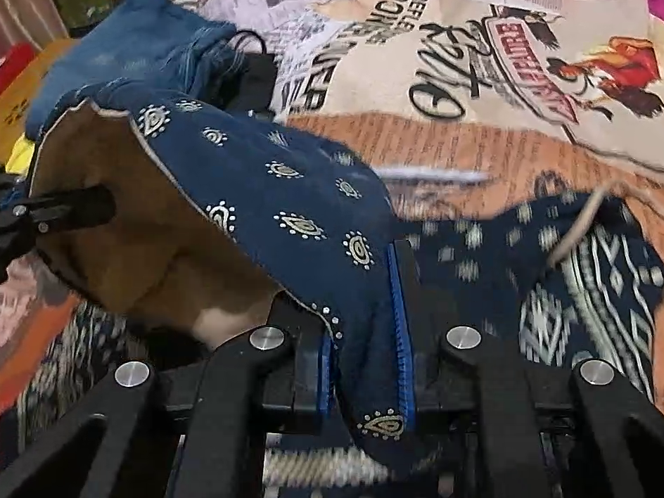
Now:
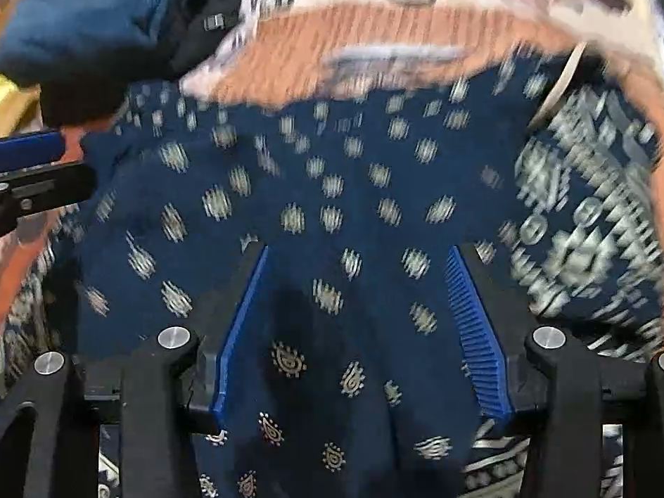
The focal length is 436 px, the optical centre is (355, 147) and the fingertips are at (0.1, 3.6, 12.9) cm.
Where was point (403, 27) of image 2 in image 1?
[429, 146]
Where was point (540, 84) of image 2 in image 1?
[554, 234]
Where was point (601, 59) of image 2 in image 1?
[622, 199]
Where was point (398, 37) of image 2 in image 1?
[423, 158]
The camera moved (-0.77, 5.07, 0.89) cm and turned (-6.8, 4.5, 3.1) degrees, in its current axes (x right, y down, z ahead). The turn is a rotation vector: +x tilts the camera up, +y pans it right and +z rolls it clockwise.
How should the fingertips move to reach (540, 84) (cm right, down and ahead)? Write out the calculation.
Same point in image 1: (554, 234)
Lens distortion: too large to triangulate
Depth by eye ≈ 22.4 cm
Right of the camera ≈ 10.3 cm
Down from the camera ≈ -3.5 cm
Offset = (right, down, depth) − fingertips = (10.3, -3.5, 22.4) − (0.1, 3.6, 12.9) = (10.2, -7.1, 9.5) cm
Would closing now pinch that exact spot? no
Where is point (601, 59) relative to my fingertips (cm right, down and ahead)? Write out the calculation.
Same point in image 1: (622, 199)
Lens distortion: too large to triangulate
Depth by eye ≈ 23.3 cm
Right of the camera ≈ 15.2 cm
Down from the camera ≈ -5.4 cm
Offset = (right, down, depth) − fingertips = (15.2, -5.4, 23.3) − (0.1, 3.6, 12.9) = (15.1, -9.0, 10.4) cm
Would closing now pinch that exact spot? no
